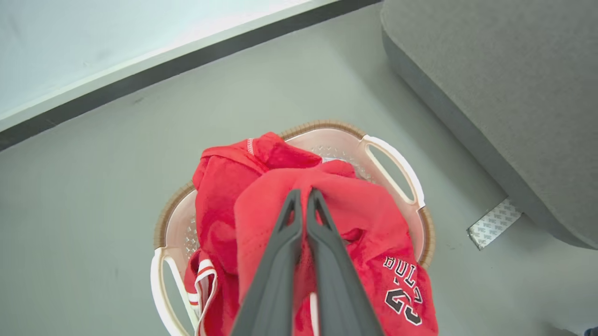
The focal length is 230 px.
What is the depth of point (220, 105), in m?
0.52
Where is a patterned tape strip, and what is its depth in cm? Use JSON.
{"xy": [494, 223], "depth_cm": 42.7}
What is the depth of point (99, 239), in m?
0.41
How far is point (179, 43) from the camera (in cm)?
49.4
